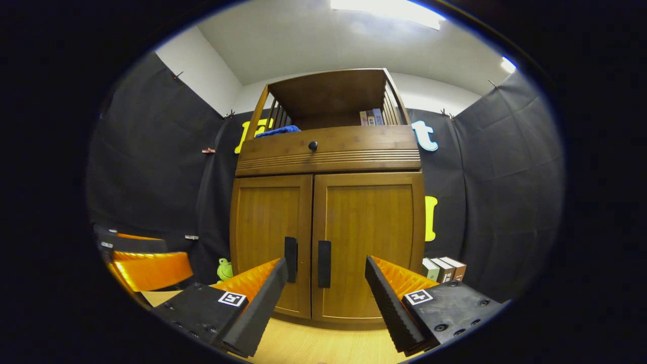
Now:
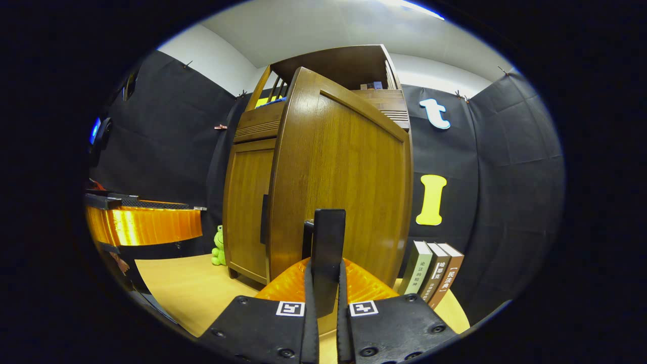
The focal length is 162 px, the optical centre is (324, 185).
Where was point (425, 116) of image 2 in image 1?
[415, 139]
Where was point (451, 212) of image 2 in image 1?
[442, 227]
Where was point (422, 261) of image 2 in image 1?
[431, 274]
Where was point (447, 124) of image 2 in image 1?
[435, 146]
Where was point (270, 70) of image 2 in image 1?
[267, 91]
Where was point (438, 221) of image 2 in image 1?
[432, 237]
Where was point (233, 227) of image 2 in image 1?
[245, 264]
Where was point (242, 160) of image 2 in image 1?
[249, 196]
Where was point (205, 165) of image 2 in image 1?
[194, 191]
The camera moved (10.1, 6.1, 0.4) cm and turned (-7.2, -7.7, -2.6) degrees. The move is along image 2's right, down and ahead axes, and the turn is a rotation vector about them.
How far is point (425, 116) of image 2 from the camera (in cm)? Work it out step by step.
In image 1: (415, 139)
Lens distortion: too large to triangulate
Depth by eye ~ 72.8 cm
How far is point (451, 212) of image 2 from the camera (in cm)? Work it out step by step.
In image 1: (442, 227)
Lens distortion: too large to triangulate
Depth by eye ~ 66.2 cm
